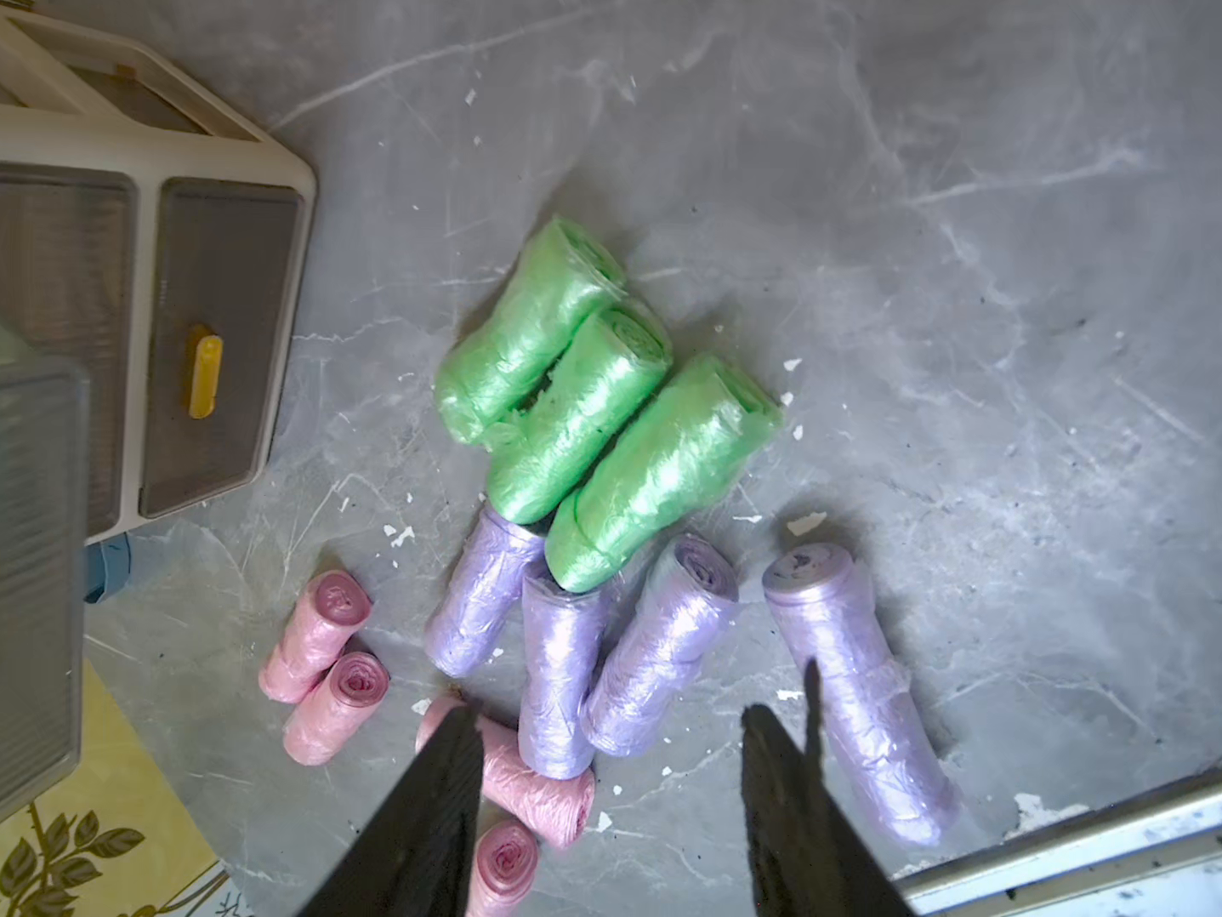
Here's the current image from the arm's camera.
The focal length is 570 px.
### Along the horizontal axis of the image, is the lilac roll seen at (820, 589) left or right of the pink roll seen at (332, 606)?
Right

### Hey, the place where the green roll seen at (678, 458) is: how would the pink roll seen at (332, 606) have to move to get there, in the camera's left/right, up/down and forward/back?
Right by 19.5 centimetres, up by 9.8 centimetres, back by 14.6 centimetres

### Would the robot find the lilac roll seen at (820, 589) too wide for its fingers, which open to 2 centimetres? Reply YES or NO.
YES

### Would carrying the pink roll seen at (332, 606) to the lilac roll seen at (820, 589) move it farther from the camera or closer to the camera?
Closer

